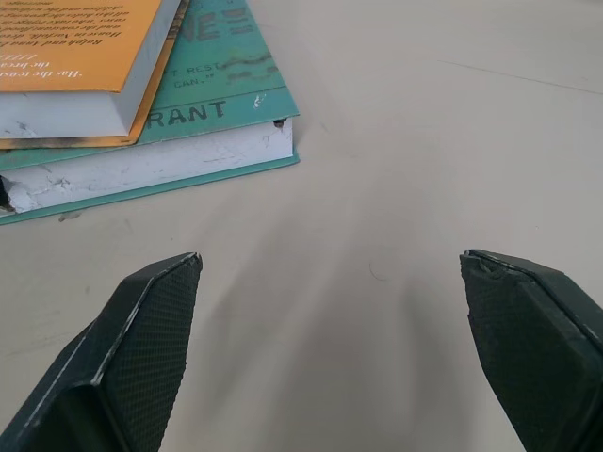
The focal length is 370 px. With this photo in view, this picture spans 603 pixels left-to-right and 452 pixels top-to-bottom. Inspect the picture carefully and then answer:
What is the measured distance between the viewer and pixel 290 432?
10.8 cm

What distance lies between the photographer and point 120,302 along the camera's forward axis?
6.8 centimetres

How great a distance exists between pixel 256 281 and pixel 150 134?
3.22 inches

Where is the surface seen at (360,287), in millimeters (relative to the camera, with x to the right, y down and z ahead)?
(24, 23, 140)

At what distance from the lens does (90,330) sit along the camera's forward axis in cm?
6.3

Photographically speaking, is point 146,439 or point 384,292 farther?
point 384,292

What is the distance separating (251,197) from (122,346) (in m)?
0.12

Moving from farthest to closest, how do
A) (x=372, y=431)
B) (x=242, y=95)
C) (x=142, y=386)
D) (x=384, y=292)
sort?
(x=242, y=95), (x=384, y=292), (x=372, y=431), (x=142, y=386)

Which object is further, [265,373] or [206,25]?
[206,25]

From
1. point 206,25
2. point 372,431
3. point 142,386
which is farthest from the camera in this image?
point 206,25

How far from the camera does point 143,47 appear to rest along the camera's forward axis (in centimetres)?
16.9

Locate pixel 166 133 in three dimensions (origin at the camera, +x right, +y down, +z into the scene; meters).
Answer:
(-0.058, -0.041, 0.164)

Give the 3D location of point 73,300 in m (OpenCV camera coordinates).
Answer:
(-0.082, 0.027, 0.136)

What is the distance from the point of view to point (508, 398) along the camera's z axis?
7.5 centimetres

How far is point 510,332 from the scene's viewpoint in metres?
0.08

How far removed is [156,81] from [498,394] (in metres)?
0.19

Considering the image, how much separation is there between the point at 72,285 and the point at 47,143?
6.4cm

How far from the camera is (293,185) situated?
0.572 ft

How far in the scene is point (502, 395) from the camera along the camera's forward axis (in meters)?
0.08

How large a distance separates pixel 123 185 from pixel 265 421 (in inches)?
4.88

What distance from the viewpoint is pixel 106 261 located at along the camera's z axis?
148 mm

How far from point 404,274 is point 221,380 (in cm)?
7.6

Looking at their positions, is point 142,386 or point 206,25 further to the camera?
point 206,25
